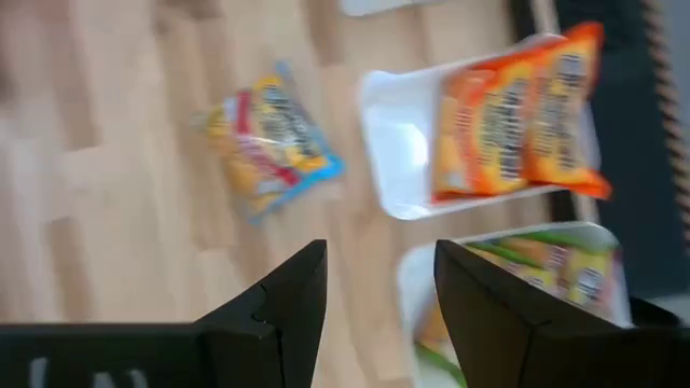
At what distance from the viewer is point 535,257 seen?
33.1 centimetres

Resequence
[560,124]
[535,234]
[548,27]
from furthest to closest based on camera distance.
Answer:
[548,27] → [535,234] → [560,124]

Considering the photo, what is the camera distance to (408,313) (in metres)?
0.392

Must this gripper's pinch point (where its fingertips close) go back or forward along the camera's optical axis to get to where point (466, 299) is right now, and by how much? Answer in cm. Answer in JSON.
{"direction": "back", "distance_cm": 2.8}

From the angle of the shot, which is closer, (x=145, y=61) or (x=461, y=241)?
(x=461, y=241)

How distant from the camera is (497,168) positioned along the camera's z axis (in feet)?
0.996

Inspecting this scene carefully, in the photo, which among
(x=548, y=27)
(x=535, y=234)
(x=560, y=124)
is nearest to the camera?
(x=560, y=124)

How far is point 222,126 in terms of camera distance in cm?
36.0

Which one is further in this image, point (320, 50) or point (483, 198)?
point (320, 50)

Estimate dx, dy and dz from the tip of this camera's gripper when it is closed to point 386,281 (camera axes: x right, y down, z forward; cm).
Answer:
(3.4, 7.9, 28.7)

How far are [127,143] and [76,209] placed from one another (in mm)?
99

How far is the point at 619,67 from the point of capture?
0.657m

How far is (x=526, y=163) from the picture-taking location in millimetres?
317

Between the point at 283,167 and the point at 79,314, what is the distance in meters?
0.301

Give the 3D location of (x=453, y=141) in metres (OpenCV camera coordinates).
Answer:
(0.105, -0.054, 0.344)

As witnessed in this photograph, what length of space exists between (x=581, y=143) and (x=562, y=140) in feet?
0.047

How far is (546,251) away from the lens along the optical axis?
1.083 ft

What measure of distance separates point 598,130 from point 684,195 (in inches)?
20.75

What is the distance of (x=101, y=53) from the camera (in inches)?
15.80

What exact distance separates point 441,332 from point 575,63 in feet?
0.884

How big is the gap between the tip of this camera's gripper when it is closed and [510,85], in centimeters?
26.3

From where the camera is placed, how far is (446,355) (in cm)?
33.6

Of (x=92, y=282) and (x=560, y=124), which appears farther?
(x=92, y=282)

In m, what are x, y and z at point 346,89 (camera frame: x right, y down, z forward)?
(-0.001, -0.121, 0.396)

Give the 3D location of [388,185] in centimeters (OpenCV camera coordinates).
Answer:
(4.6, -1.2, 39.1)

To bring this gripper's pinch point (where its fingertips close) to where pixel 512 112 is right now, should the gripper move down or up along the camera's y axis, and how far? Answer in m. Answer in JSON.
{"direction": "up", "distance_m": 0.090}

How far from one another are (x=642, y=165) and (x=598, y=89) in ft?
2.253
